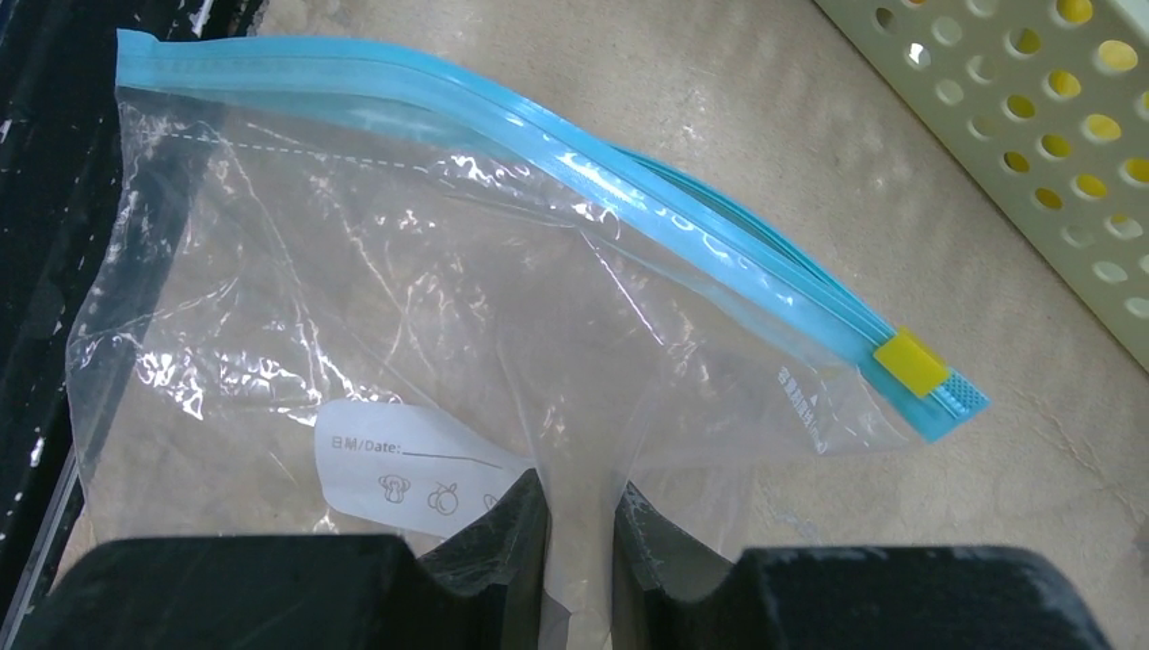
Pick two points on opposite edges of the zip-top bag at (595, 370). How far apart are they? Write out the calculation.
True size ≈ 28.3 cm
Opposite edges: (105, 261), (917, 442)
Size in pixels = √((917 - 105)² + (442 - 261)²) = 832 px
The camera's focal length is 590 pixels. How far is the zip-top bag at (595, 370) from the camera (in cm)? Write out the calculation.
Distance from the camera = focal length × true size / size in pixels = 590 × 28.3 / 832 = 20.1 cm
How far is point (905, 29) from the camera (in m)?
0.176
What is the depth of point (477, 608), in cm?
4.2
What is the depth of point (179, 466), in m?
0.198
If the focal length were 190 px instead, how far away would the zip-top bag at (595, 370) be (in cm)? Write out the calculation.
Distance from the camera = focal length × true size / size in pixels = 190 × 28.3 / 832 = 6.5 cm
